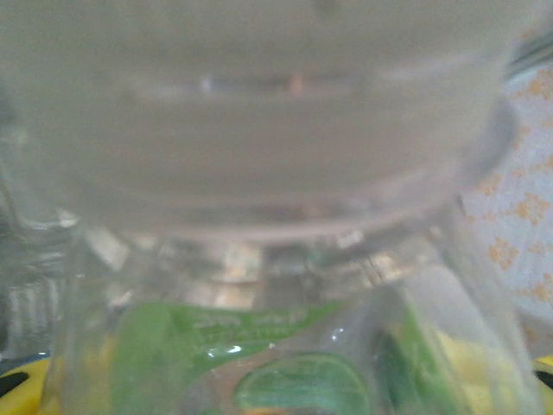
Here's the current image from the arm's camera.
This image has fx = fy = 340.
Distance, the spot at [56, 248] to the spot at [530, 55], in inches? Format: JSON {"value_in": 30.0}
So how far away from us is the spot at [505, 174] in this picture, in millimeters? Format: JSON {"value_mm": 632}
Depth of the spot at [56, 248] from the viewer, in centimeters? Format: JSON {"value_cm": 21.8}
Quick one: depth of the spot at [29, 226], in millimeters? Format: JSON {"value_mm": 214}
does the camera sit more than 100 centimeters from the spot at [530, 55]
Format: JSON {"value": false}
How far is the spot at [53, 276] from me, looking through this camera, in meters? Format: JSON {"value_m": 0.211}
